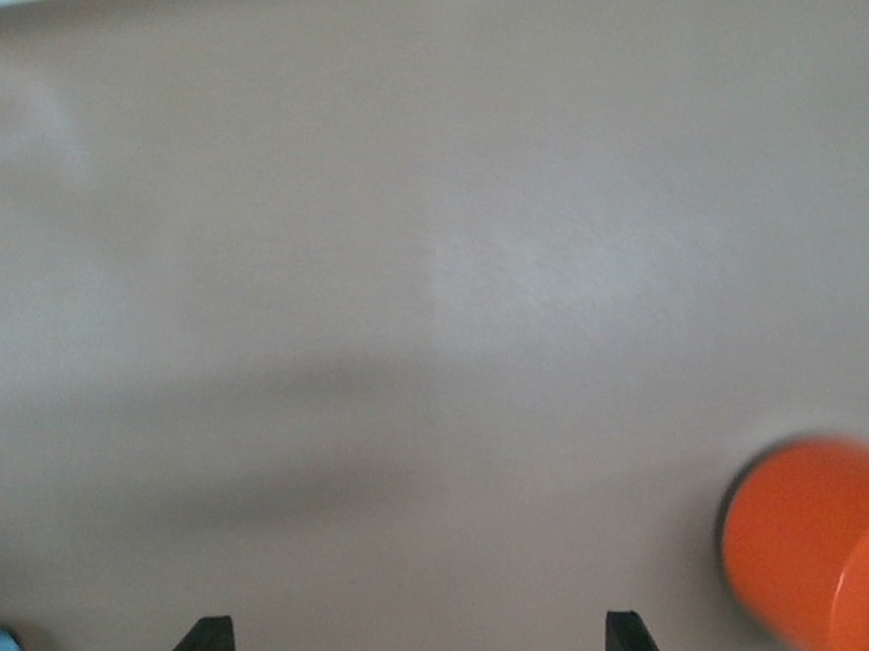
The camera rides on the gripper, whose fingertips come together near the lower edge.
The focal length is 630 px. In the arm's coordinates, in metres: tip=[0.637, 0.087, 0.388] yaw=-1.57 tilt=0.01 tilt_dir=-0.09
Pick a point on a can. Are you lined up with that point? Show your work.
Can: at (825, 562)
Going straight down, the gripper lands at: (445, 417)
Gap right in the image ≈ 0.255 m
Gap up in the image ≈ -0.083 m
Image right, in the arm's axes = (cos(yaw), sin(yaw)) = (cos(-1.57), sin(-1.57)) = (0.001, -1.000)
Image up, in the arm's axes = (-sin(yaw), cos(yaw)) = (1.000, 0.001)
Move = gap right · image right + gap up · image up = 0.255 · (0.001, -1.000) + (-0.083) · (1.000, 0.001) = (-0.083, -0.255) m
Target = tip + move = (0.637, 0.087) + (-0.083, -0.255) = (0.554, -0.168) m
Length of the move = √((-0.083)² + (-0.255)²) = 0.268 m
Lined up (within 0.02 m)? 0.268 ≥ 0.02, so no
